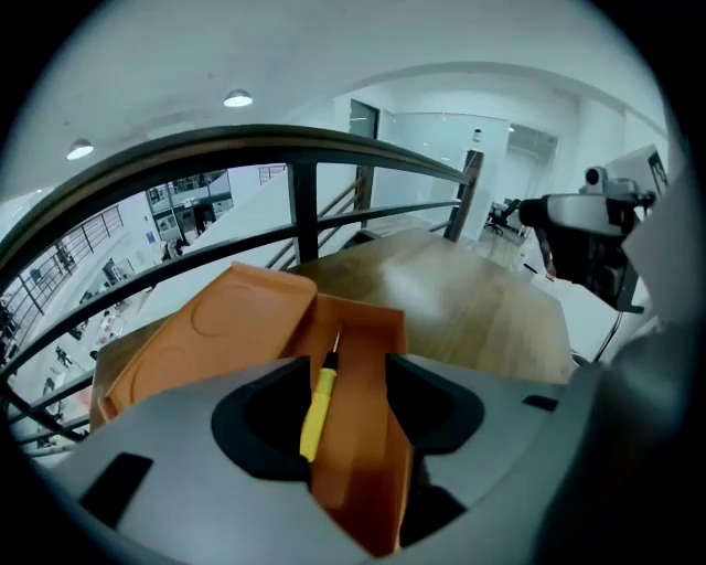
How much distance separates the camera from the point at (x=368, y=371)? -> around 174 millimetres
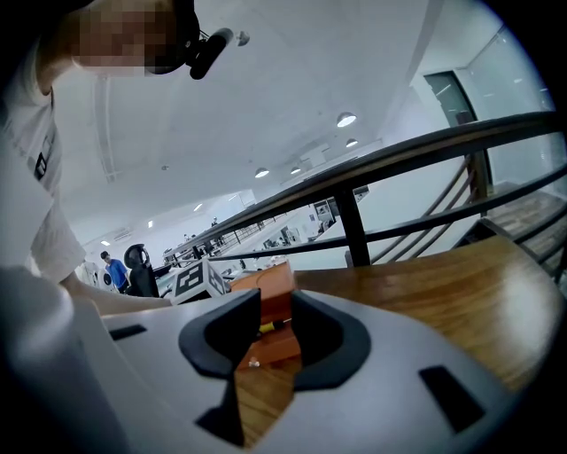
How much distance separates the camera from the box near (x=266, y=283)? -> around 346 millimetres
